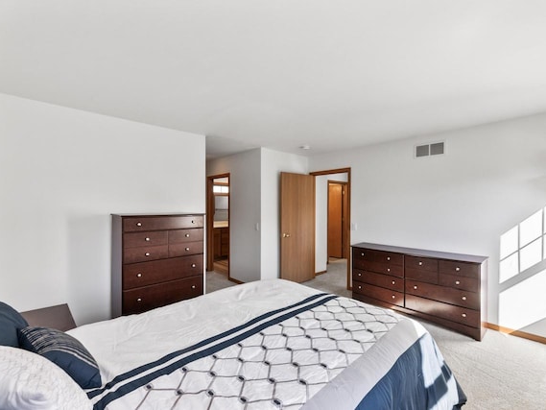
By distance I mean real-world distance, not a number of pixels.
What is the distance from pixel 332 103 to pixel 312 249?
3.29 metres

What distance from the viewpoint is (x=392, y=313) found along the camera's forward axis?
2.00m

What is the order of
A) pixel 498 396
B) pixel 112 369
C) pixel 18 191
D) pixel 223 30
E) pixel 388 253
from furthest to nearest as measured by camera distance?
pixel 388 253
pixel 18 191
pixel 498 396
pixel 223 30
pixel 112 369

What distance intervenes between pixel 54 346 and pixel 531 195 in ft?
13.8

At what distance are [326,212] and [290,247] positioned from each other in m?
1.45

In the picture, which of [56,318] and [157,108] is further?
[157,108]

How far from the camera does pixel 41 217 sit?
2723 millimetres

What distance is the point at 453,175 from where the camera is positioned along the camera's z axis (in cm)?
342

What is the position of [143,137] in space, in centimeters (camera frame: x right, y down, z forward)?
(-160, -84, 336)

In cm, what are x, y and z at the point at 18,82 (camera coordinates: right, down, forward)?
(-211, -102, 229)

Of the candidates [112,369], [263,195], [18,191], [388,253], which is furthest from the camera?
[263,195]

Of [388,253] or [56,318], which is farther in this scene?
[388,253]

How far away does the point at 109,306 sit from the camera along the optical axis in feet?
10.2

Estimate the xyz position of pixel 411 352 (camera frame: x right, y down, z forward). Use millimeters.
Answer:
(834, 888, 1561)

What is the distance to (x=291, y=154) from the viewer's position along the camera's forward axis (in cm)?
505

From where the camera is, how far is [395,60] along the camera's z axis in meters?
1.82

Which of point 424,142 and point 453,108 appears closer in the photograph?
point 453,108

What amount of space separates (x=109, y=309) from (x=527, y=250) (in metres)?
4.78

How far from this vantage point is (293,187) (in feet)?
16.0

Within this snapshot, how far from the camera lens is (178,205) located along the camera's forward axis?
3664 mm

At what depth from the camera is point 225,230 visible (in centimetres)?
712

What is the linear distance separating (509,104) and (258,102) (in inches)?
97.5

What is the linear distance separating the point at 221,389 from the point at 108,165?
2.85m
